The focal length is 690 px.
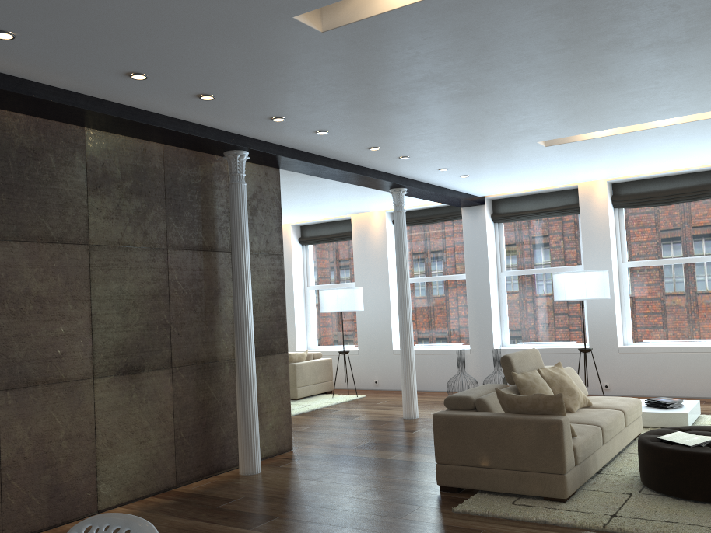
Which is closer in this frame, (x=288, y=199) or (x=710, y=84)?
(x=710, y=84)

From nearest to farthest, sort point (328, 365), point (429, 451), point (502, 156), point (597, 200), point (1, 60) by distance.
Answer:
point (1, 60) < point (429, 451) < point (502, 156) < point (597, 200) < point (328, 365)

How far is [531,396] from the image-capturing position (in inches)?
193

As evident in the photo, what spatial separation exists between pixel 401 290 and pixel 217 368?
10.1 ft

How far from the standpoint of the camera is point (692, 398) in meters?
8.95

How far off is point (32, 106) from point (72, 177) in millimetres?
635

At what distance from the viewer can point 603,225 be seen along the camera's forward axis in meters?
9.62

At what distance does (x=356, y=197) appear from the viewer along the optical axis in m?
9.95

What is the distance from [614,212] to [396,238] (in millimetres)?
3422

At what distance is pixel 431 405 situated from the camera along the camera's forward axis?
9530 mm

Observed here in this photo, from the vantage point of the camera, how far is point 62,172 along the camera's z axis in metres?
5.11

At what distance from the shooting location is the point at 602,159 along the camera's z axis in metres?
8.04

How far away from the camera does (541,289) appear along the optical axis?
34.2ft

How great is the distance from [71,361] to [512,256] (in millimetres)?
7313

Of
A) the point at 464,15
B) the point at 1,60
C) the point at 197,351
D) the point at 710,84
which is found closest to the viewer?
the point at 464,15

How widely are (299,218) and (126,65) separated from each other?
301 inches

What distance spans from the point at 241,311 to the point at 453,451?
7.44ft

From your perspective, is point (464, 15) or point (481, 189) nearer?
point (464, 15)

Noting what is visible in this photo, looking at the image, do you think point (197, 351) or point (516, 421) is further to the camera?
point (197, 351)

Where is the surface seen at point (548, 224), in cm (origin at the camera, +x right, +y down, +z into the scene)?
(294, -63, 1043)

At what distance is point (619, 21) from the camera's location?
3967 mm

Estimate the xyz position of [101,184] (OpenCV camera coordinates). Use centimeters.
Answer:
(-196, -63, 538)

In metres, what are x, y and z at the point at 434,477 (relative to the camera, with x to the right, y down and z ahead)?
(0.65, 1.73, 5.63)
